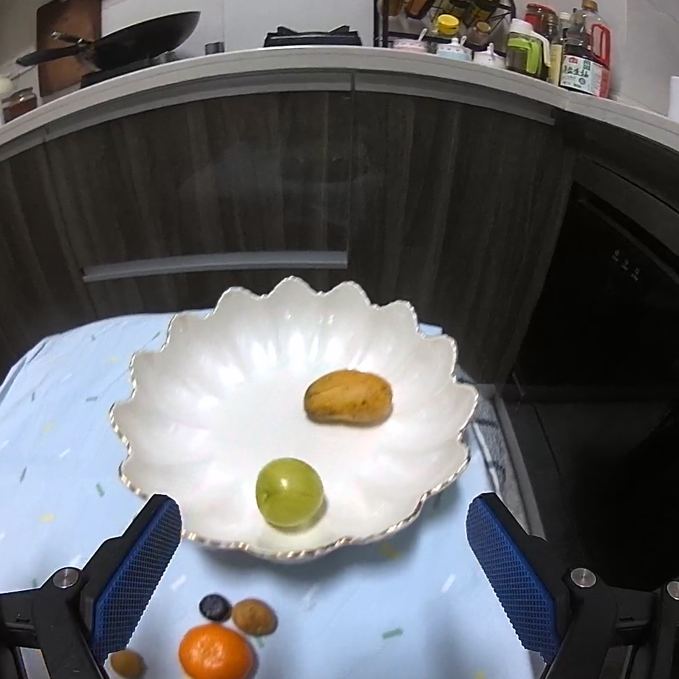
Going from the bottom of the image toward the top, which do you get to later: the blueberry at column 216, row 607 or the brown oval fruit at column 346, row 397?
The brown oval fruit
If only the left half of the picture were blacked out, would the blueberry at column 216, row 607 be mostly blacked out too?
Yes
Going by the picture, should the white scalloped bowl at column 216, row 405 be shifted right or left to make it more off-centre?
Left
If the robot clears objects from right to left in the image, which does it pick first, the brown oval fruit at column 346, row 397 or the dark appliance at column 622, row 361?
The dark appliance
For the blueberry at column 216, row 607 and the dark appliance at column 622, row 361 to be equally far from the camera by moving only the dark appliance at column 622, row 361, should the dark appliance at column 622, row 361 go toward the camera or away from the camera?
Toward the camera
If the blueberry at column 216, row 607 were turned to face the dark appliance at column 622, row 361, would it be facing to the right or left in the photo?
Right
